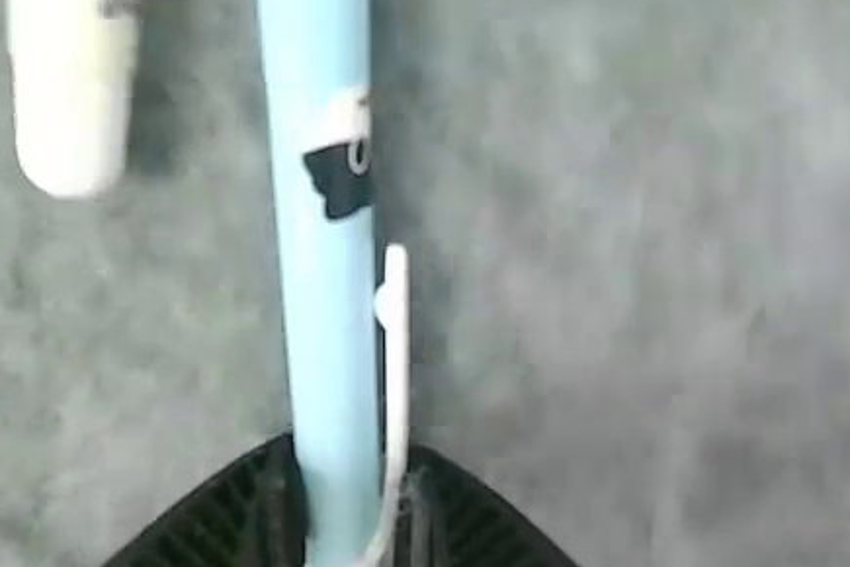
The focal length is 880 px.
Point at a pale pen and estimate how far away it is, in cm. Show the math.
Position in the image: (75, 42)
Endpoints: (6, 30), (137, 30)
Apparent size = 137 − 6 = 131 px
Physical size ≈ 1.4 cm
Depth = focal length × physical size / apparent size = 880 × 1.4 / 131 = 9.4 cm
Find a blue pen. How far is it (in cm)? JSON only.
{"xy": [321, 155], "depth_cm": 9.1}
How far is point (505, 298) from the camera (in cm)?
11.1
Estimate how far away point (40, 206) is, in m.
0.109
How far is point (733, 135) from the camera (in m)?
0.100
